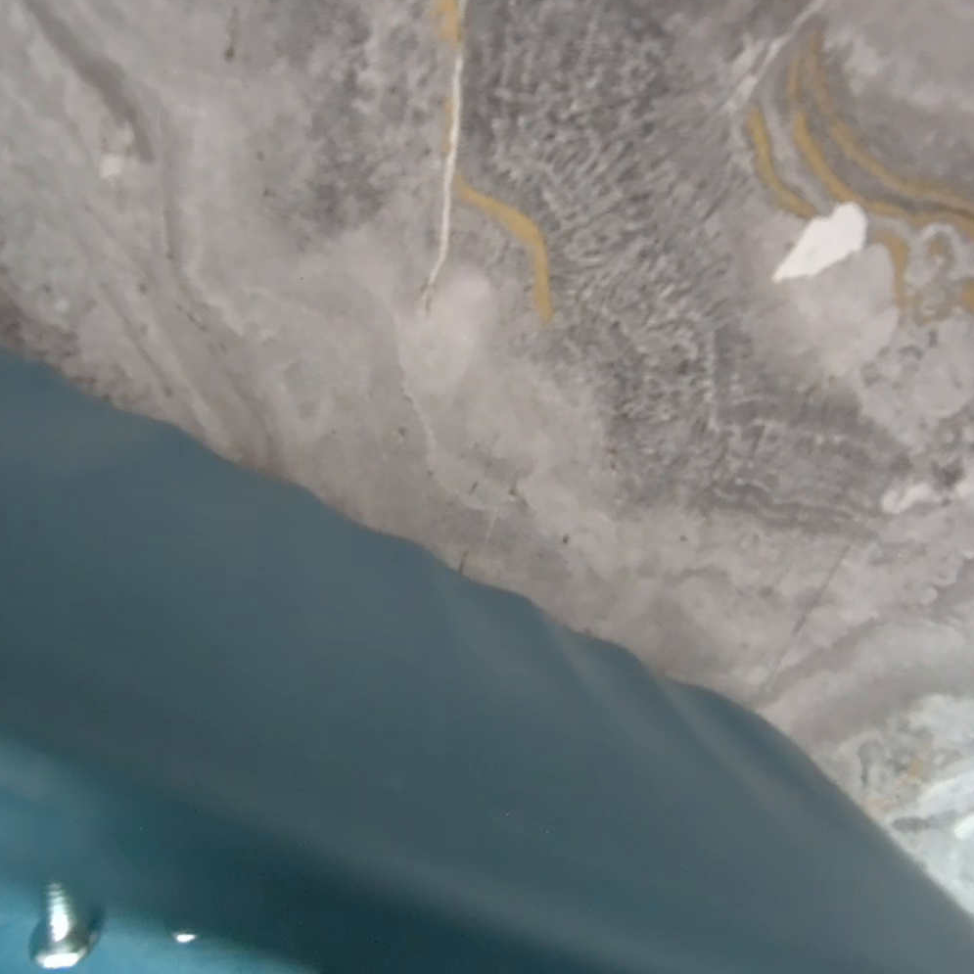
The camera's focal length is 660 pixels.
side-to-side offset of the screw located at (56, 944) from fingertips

59 mm to the left

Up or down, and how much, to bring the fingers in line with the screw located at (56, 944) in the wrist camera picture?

18 mm down

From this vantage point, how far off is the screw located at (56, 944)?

100 mm

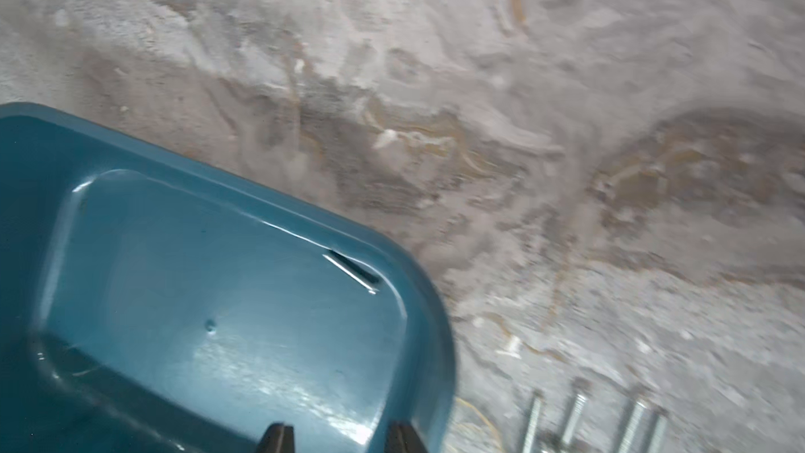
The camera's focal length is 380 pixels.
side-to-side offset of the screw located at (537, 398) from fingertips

95 mm to the right

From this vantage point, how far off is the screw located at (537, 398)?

193 mm

